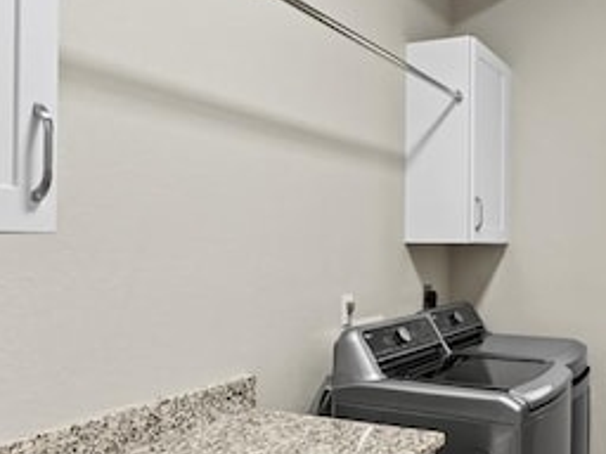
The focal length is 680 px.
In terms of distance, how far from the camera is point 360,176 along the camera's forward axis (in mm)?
2591

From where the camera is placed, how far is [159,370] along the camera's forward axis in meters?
1.74

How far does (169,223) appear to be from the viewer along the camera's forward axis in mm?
1775

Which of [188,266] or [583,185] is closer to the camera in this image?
[188,266]

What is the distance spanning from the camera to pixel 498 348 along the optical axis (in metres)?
2.77

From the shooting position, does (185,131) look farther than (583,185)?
No

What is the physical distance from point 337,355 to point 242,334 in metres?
0.33

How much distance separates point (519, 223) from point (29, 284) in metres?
2.36

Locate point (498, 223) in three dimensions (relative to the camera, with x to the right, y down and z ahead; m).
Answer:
(0.92, -0.01, 3.06)

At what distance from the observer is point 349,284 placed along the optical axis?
249 cm

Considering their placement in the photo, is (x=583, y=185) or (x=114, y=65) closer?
(x=114, y=65)

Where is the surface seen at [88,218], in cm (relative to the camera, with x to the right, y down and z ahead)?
(-45, -2, 158)

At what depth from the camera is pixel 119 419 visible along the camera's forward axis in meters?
1.60

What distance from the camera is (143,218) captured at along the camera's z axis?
1.71m

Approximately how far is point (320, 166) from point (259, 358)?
2.28 ft

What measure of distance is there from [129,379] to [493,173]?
1.94m

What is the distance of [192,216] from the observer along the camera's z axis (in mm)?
1843

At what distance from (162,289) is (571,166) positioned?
6.97 feet

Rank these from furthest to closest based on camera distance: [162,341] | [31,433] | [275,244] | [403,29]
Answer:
[403,29] → [275,244] → [162,341] → [31,433]

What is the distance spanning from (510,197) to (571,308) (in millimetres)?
615

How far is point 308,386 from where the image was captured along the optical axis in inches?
89.1

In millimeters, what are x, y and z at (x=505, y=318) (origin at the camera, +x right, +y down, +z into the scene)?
(1003, 450, 3191)

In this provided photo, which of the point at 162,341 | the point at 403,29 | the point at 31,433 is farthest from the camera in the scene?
the point at 403,29
